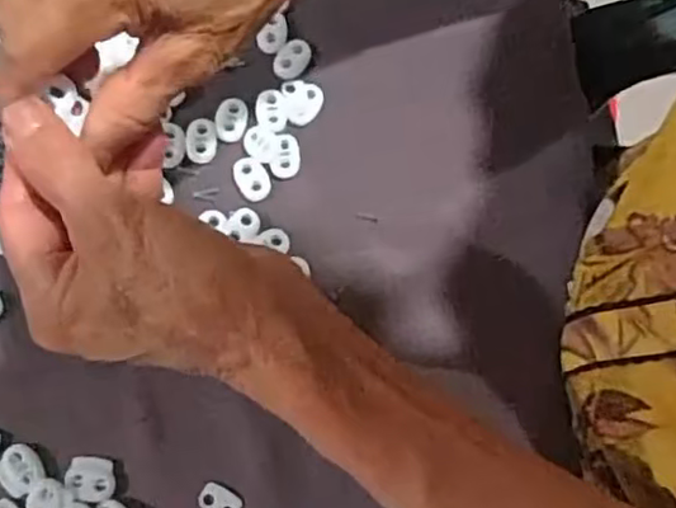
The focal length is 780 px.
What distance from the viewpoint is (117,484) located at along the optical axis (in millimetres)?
331

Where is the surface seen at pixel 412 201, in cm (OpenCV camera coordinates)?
(3.5, -2.5, 39.3)

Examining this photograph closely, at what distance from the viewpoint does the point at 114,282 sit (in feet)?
0.752

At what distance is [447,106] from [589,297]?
12.8 centimetres

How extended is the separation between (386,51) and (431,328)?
147mm

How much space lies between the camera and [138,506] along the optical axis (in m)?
0.329

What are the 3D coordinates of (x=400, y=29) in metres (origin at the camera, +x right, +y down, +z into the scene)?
(0.030, -0.116, 0.424)

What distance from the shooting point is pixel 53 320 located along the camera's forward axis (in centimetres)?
24.1

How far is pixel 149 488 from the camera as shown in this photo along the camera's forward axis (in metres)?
0.333

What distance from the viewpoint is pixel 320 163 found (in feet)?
1.284

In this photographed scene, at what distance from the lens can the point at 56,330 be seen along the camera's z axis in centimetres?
24.2

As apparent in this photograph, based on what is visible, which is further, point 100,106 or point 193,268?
point 100,106

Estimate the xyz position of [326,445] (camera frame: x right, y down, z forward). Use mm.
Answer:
(-4, 59, 238)

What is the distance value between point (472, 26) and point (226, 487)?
26.8cm

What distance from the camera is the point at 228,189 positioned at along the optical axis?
38.1cm

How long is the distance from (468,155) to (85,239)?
22.9 centimetres

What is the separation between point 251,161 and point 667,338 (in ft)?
0.656

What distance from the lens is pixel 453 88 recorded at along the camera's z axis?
417 mm

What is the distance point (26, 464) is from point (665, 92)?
0.409 meters
